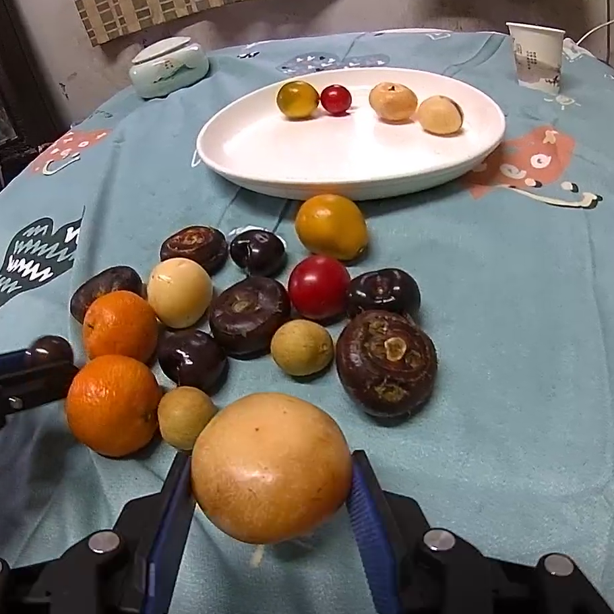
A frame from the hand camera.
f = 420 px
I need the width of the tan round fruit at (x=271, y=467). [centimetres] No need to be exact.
Around 4 cm across.
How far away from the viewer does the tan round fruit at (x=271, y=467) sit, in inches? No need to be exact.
Roughly 4 in from the viewpoint.
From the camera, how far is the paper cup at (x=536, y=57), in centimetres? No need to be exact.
It's 30 cm away.
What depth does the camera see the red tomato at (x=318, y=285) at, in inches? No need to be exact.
The red tomato at (x=318, y=285) sits about 8 in away.
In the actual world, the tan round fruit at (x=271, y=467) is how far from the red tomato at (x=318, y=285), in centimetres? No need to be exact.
I'd say 11 cm.
